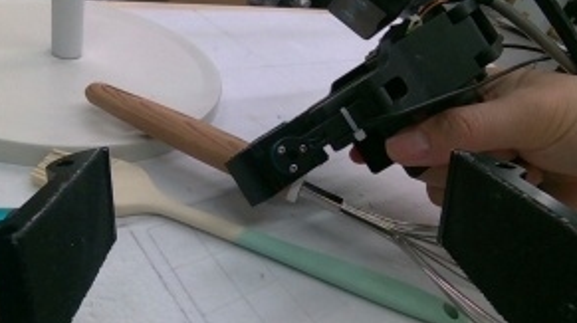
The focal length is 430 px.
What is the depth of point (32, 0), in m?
0.337
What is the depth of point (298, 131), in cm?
18.7
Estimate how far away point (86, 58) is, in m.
0.284
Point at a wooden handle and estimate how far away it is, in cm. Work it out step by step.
Position in the image: (191, 135)
Opposite edges: (156, 138), (170, 109)
Apparent size = √((170 − 156)² + (138 − 109)²) = 32 px
Actual size ≈ 1.6 cm
Depth = focal length × actual size ÷ apparent size = 430 × 1.6 ÷ 32 = 21.5 cm
